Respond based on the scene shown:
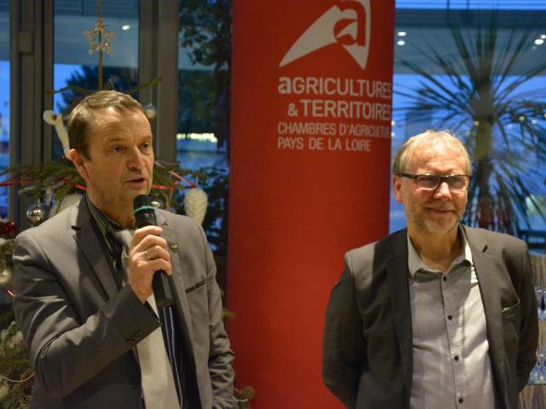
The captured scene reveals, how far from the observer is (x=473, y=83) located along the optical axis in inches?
231

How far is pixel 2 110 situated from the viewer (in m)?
5.16

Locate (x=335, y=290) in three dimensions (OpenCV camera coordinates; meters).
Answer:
(0.18, 0.25, 2.38)

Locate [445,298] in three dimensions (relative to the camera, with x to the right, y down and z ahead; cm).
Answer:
(48, 26, 224)

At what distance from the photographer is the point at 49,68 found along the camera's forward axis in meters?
5.09

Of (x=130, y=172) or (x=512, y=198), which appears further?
(x=512, y=198)

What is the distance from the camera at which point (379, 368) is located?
7.40 feet

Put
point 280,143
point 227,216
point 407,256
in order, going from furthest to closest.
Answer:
1. point 227,216
2. point 280,143
3. point 407,256

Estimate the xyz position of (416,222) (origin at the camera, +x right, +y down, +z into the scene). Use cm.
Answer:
(40, 5, 228)

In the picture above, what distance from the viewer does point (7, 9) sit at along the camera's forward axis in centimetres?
514

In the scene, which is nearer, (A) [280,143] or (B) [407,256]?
(B) [407,256]

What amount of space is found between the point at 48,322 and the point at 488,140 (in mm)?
4575

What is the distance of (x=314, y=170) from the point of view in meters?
4.15

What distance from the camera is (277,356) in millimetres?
4234

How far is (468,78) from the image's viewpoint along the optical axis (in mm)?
5877

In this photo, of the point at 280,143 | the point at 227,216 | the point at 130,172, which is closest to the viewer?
the point at 130,172

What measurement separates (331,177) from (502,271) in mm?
1918

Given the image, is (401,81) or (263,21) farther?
(401,81)

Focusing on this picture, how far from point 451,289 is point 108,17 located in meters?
3.68

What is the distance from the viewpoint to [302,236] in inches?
164

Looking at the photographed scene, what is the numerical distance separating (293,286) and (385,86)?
1.17 metres

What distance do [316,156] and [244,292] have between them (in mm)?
824

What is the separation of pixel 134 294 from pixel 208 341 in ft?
1.16
